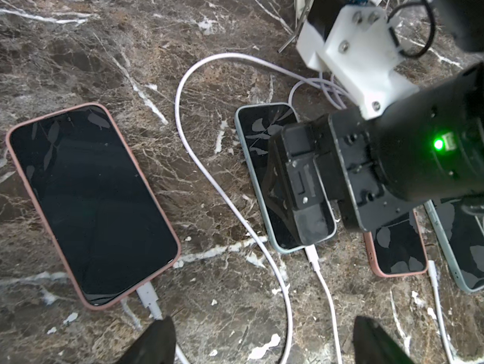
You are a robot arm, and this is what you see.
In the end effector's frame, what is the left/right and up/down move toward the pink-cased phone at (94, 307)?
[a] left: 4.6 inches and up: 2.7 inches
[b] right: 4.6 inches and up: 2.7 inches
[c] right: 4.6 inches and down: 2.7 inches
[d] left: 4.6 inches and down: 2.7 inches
d
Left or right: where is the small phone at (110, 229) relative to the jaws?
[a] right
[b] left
b
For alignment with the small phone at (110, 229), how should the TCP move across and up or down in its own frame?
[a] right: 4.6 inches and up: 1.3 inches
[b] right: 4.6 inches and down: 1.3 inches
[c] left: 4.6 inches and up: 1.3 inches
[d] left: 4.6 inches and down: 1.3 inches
d
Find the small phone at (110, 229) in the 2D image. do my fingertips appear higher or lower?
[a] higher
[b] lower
b
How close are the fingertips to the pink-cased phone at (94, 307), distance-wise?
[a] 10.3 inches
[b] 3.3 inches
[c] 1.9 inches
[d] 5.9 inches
d
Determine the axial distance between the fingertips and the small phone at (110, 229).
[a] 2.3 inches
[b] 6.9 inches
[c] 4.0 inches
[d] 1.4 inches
c
